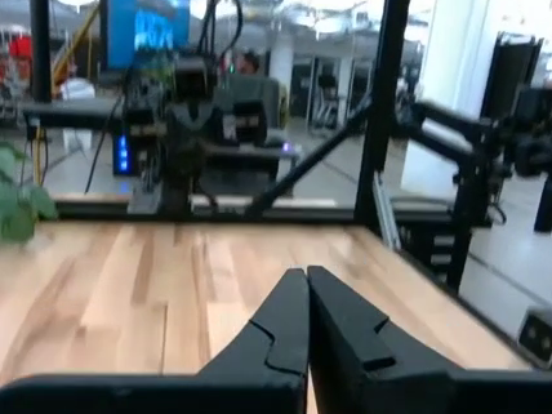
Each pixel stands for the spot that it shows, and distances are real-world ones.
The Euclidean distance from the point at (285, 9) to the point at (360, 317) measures 4289 mm.
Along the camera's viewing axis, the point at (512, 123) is 776 mm out.
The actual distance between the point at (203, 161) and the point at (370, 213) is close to 328 mm.
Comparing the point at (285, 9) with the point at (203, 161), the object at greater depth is the point at (285, 9).
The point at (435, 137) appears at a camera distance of 889 mm.
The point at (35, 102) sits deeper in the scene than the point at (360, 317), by 1108 mm.
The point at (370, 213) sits 800 mm from the camera.
